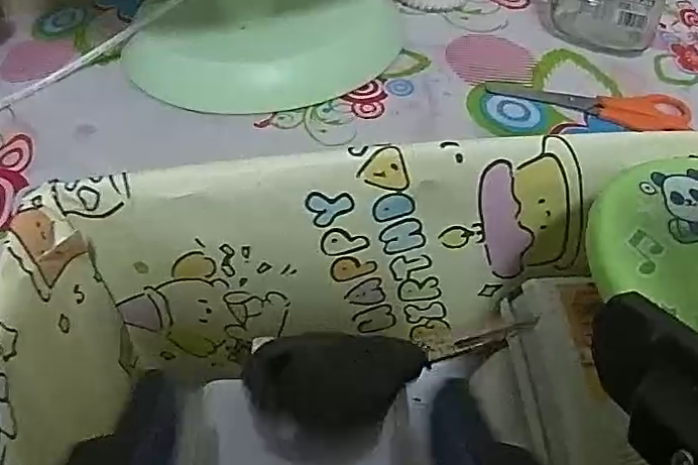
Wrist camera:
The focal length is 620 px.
0.93 centimeters: is the black key fob wider than that? True or false?
true

Checking: how far is the yellow box from my camera right now? Answer in centimeters.
about 15.2 centimeters

What's your best estimate of how long the black key fob is? Answer in centimeters.
about 3.4 centimeters

What is the Euclidean distance between the yellow box located at (293,219) and the black key fob located at (330,382)? Answer in centimeters.
about 4.5 centimeters

